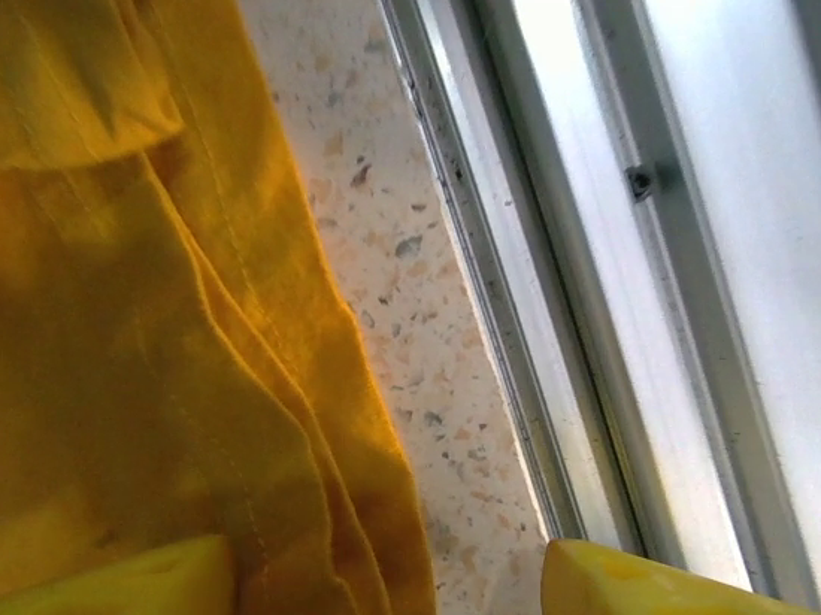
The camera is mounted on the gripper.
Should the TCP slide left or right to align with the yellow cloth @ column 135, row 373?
Left.

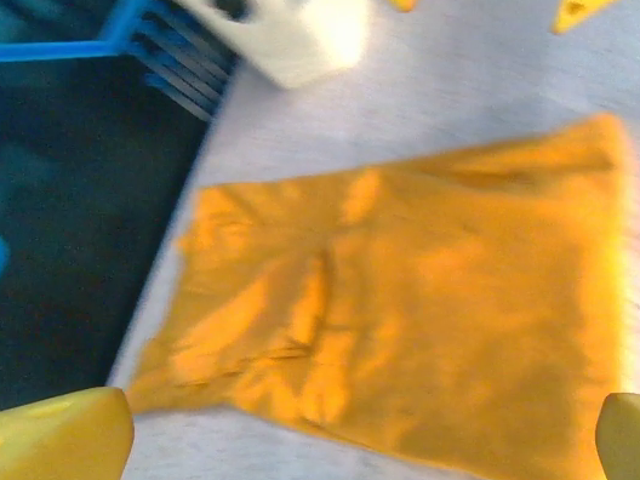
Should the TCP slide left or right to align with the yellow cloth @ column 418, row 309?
Right.

